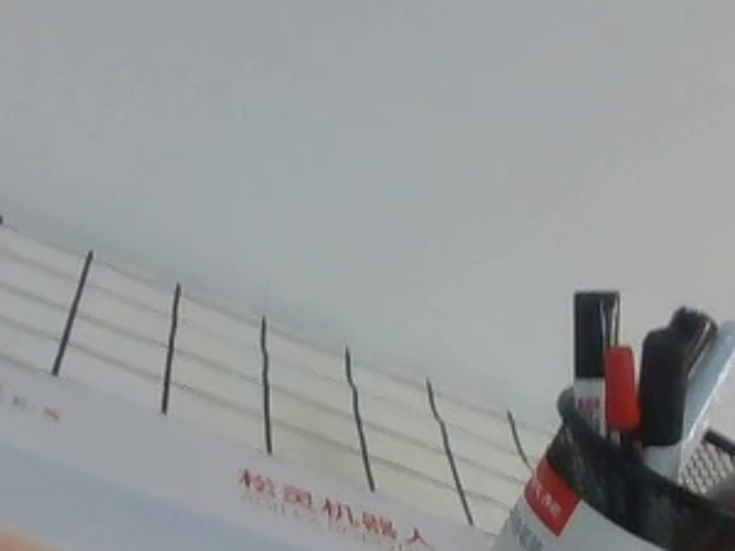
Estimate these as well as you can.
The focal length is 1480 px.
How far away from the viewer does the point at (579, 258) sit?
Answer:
about 0.793 m
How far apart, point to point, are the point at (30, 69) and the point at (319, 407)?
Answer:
about 0.226 m
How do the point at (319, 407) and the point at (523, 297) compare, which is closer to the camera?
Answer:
the point at (319, 407)
